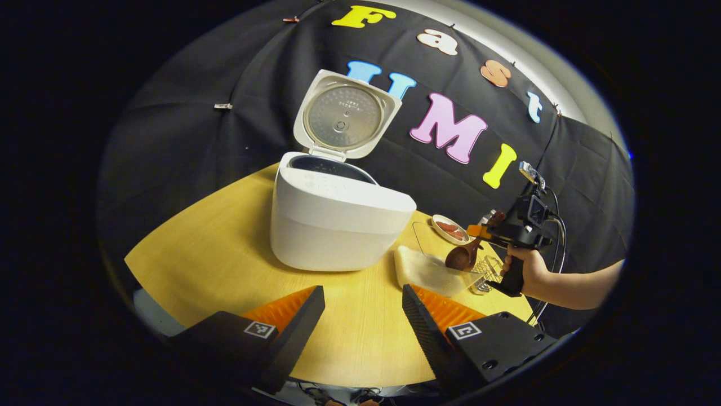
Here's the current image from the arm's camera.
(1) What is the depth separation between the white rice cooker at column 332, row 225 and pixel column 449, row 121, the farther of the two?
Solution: 46.5 centimetres.
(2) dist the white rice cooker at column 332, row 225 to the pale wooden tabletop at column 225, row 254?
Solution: 21.6 centimetres.
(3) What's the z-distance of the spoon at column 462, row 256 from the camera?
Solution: 38.0 centimetres.
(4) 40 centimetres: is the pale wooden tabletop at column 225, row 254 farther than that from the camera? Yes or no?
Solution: No.
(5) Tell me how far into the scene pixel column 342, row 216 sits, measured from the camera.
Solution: 22.1 centimetres.
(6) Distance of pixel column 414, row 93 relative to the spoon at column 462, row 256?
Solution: 77.2 centimetres.
